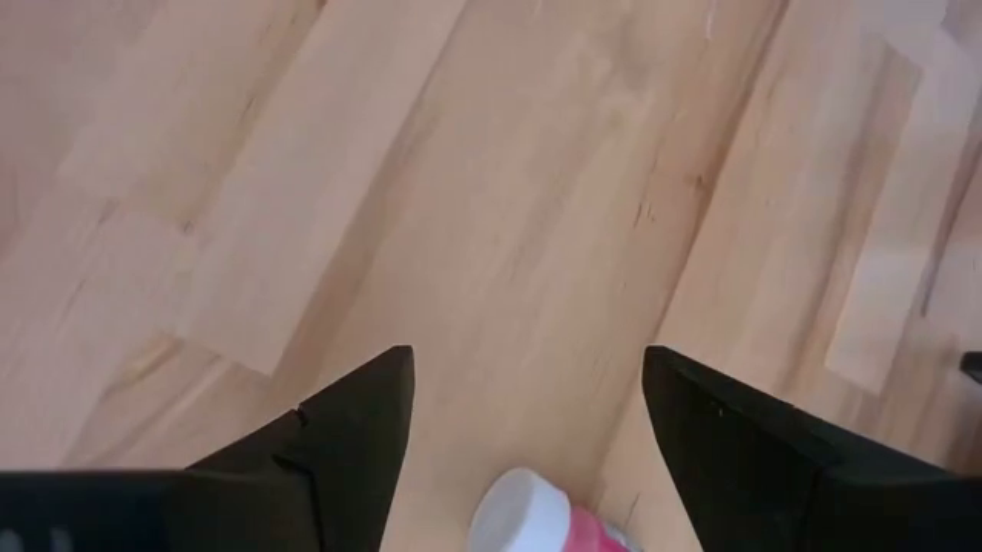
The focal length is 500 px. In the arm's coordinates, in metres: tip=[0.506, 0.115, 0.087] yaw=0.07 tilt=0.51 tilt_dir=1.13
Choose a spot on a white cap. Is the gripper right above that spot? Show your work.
White cap: pixel (519, 523)
Where the gripper would land: (455, 344)
Error right in the image: about 0.016 m
Error up in the image: about -0.058 m
Image right, in the arm's axes = (cos(yaw), sin(yaw)) = (cos(0.07), sin(0.07)) = (0.998, 0.070)
Image up, in the arm's axes = (-sin(yaw), cos(yaw)) = (-0.070, 0.998)
Move = error right * image right + error up * image up = 0.016 * (0.998, 0.070) + (-0.058) * (-0.070, 0.998) = (0.020, -0.057) m
New position = tip + move = (0.506, 0.115) + (0.020, -0.057) = (0.526, 0.058) m
Distance to move = sqrt(0.020^2 + (-0.057)^2) = 0.060 m
Lined up (within 0.02 m)? 0.060 >= 0.02, so no
